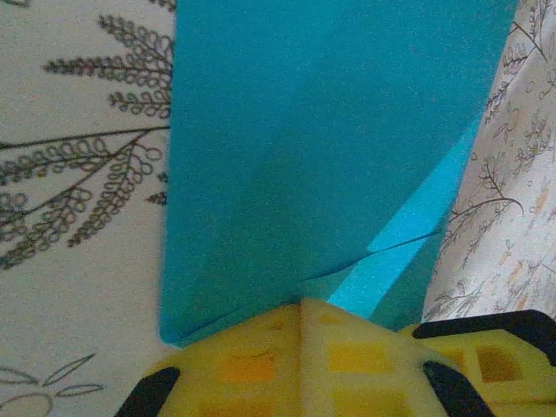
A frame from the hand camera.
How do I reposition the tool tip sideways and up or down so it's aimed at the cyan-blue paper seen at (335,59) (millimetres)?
right 6 mm / up 60 mm

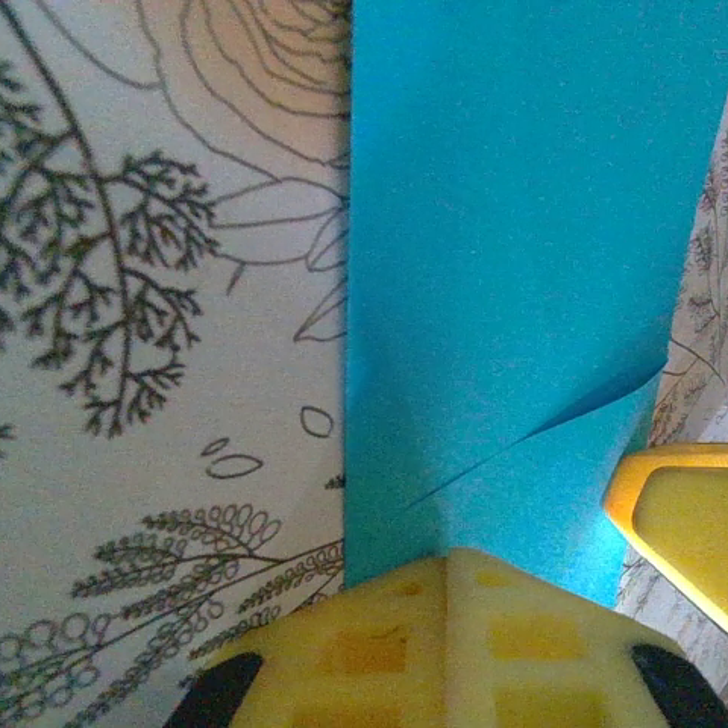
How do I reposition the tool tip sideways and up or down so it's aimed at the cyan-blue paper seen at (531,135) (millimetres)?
right 11 mm / up 65 mm

